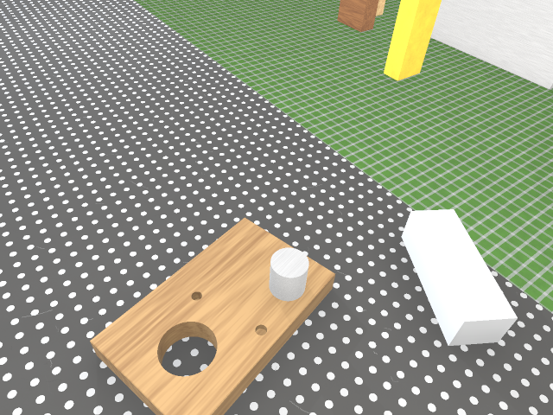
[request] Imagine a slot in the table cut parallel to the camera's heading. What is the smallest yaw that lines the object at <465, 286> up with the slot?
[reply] Approx. 9°.
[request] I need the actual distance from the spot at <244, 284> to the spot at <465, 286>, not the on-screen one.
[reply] Approx. 14.3 centimeters.
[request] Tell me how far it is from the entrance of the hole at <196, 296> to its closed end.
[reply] Approx. 0.8 centimeters.
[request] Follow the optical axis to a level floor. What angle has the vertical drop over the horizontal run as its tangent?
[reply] Approx. 43°.
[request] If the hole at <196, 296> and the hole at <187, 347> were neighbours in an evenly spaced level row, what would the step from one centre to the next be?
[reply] Approx. 3.6 centimeters.
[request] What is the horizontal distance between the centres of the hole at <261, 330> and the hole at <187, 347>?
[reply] Approx. 4.4 centimeters.
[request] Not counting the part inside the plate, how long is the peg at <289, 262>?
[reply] Approx. 2.5 centimeters.
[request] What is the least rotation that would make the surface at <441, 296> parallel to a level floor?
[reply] Approx. 90°.
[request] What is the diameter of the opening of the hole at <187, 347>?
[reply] Approx. 3.4 centimeters.
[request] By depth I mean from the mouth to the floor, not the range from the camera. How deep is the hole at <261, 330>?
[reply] Approx. 0.4 centimeters.
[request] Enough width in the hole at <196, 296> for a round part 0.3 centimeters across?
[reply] Yes.
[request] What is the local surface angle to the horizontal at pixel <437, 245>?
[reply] Approx. 0°.
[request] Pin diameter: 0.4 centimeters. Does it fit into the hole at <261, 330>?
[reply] Yes.
